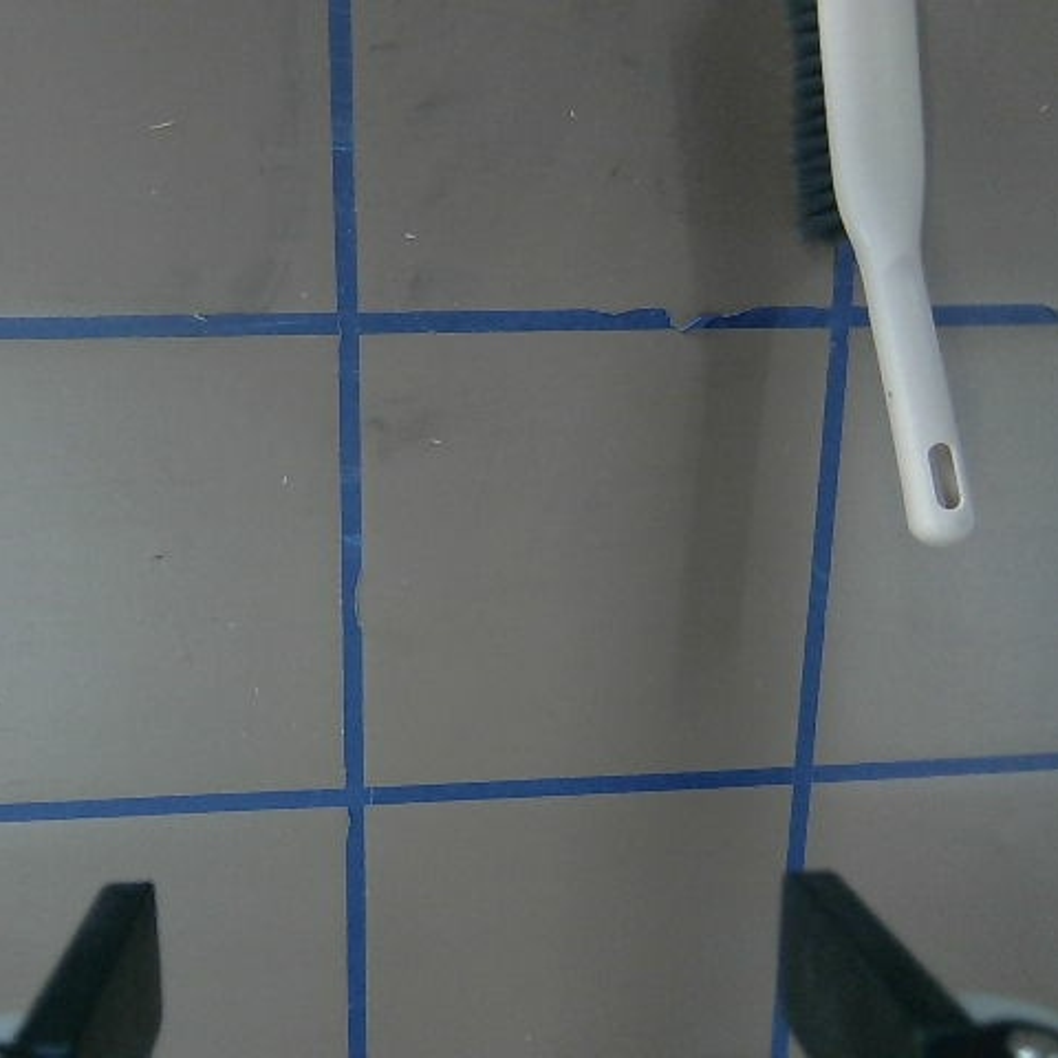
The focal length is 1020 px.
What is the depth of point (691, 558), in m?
0.513
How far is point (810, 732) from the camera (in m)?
0.540
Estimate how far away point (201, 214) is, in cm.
45.9
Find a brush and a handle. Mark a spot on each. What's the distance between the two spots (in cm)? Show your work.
Brush: pixel (856, 45), depth ≈ 41.3 cm
Handle: pixel (900, 314), depth ≈ 42.9 cm
Gap in the image plane ≈ 10.9 cm
Depth gap = 42.9 - 41.3 = 1.6 cm
Distance = √(gap in the image plane² + depth gap²) = √(10.9² + 1.6²) = 11.0 cm
